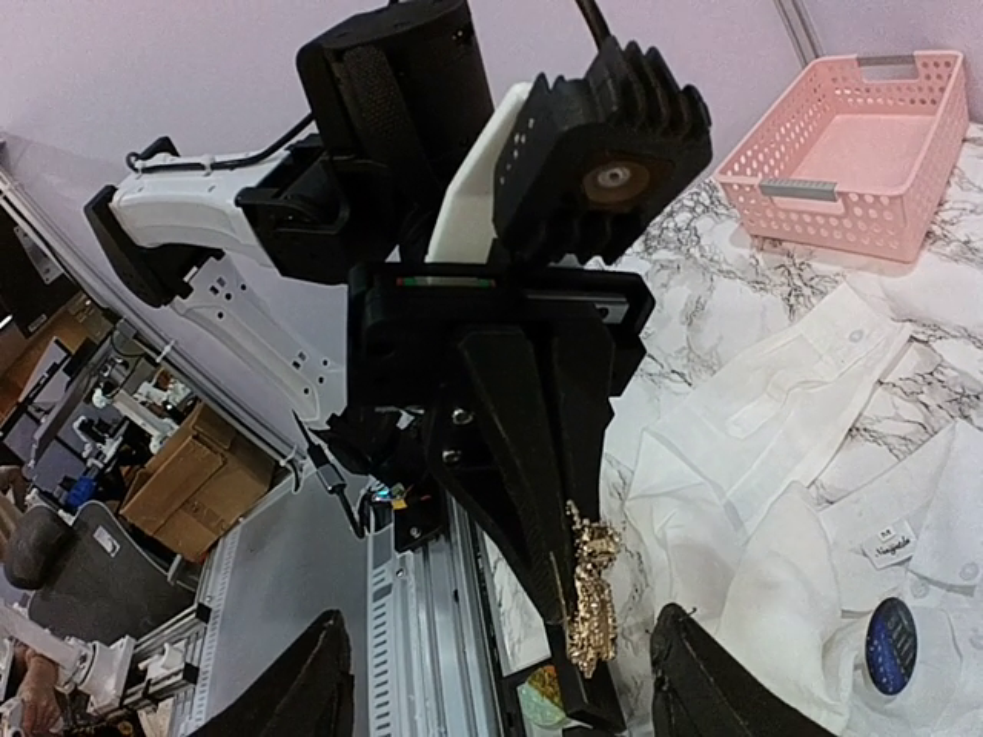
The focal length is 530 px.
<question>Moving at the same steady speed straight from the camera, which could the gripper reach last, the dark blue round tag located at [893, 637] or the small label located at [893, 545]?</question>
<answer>the small label</answer>
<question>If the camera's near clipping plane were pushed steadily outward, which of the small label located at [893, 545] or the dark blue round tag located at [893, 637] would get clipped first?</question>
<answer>the dark blue round tag</answer>
